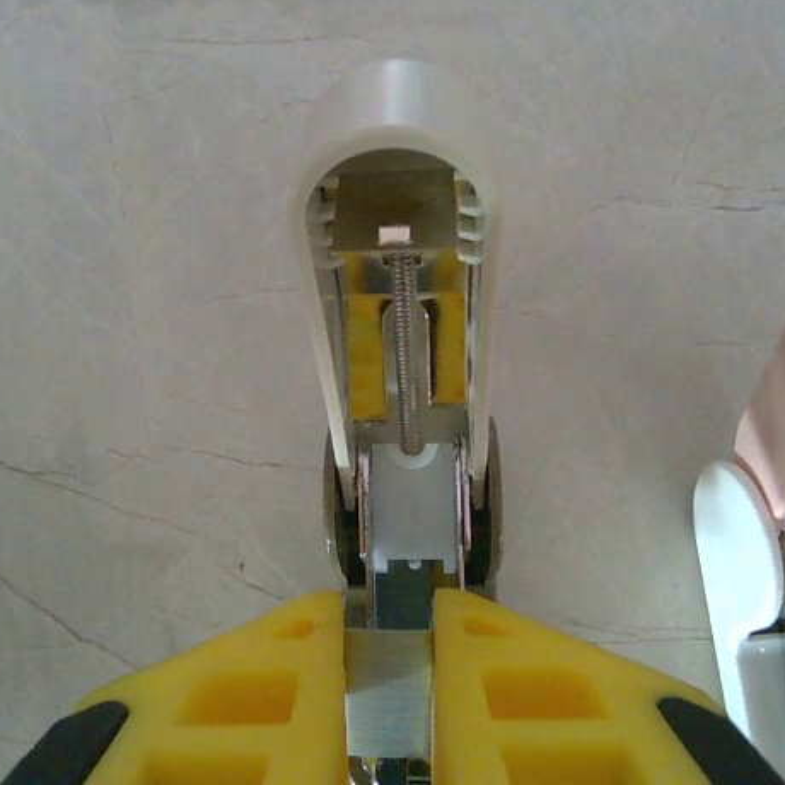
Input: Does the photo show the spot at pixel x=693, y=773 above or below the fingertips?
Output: below
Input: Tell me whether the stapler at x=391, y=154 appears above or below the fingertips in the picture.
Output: above
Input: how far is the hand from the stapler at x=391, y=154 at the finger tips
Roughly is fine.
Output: approximately 6cm
